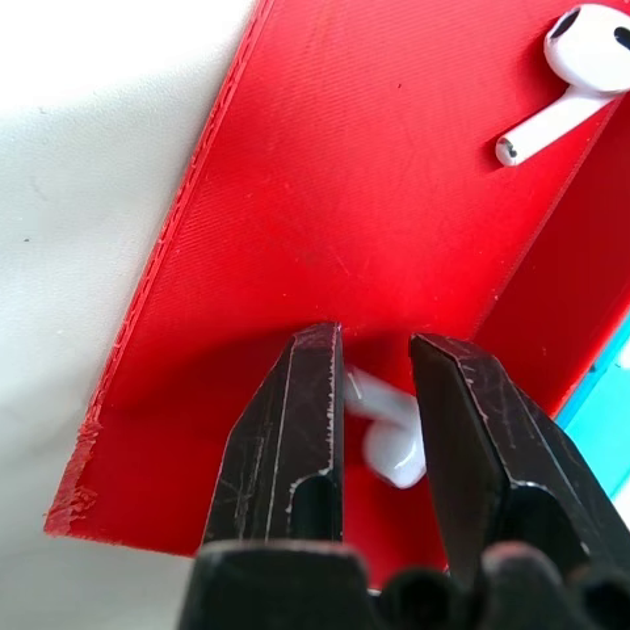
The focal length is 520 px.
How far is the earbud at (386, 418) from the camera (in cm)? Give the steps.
Actual size ≈ 2.3 cm
Edge pixels: (373, 377), (408, 487)
Size in pixels = √((408 - 373)² + (487 - 377)²) = 115 px
Depth = focal length × actual size / size in pixels = 520 × 2.3 / 115 = 10.4 cm
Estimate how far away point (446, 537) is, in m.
0.077
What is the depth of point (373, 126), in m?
0.094
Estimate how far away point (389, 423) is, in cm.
10.5
